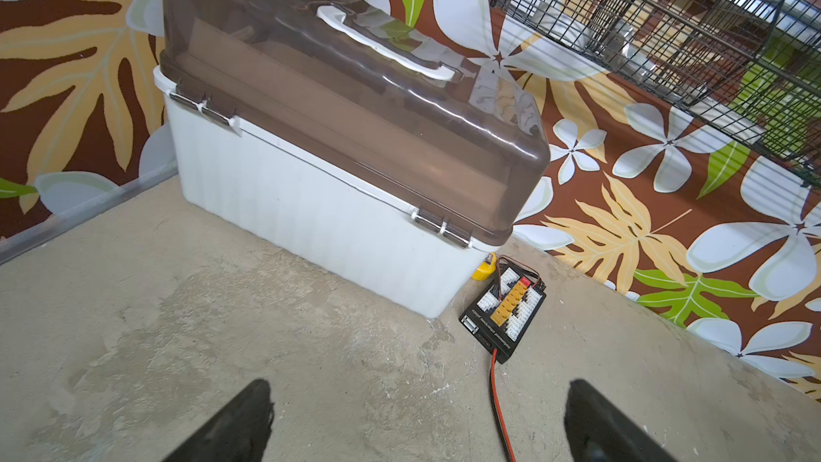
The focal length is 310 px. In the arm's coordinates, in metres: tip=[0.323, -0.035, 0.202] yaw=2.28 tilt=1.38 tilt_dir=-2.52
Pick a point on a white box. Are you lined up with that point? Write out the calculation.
White box: at (313, 217)
Where the gripper would land, going straight down: below the image
Offset right in the image ≈ -0.057 m
Offset up in the image ≈ 0.196 m
Image right, in the arm's axes = (cos(yaw), sin(yaw)) = (cos(2.28), sin(2.28)) = (-0.651, 0.759)
Image up, in the arm's axes = (-sin(yaw), cos(yaw)) = (-0.759, -0.651)
Move = offset right · image right + offset up · image up = -0.057 · (-0.651, 0.759) + 0.196 · (-0.759, -0.651) = (-0.112, -0.171) m
Target = tip + move = (0.323, -0.035) + (-0.112, -0.171) = (0.211, -0.206) m
Length of the move = √((-0.112)² + (-0.171)²) = 0.204 m
Lined up (within 0.02 m)? 0.204 ≥ 0.02, so no
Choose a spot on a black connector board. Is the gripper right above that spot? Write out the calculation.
Black connector board: at (505, 314)
Where the gripper would land, going straight down: below the image
Offset right in the image ≈ 0.186 m
Offset up in the image ≈ 0.188 m
Image right, in the arm's axes = (cos(yaw), sin(yaw)) = (cos(2.28), sin(2.28)) = (-0.651, 0.759)
Image up, in the arm's axes = (-sin(yaw), cos(yaw)) = (-0.759, -0.651)
Move = offset right · image right + offset up · image up = 0.186 · (-0.651, 0.759) + 0.188 · (-0.759, -0.651) = (-0.264, 0.019) m
Target = tip + move = (0.323, -0.035) + (-0.264, 0.019) = (0.059, -0.016) m
Length of the move = √((-0.264)² + 0.019²) = 0.265 m
Lined up (within 0.02 m)? 0.265 ≥ 0.02, so no
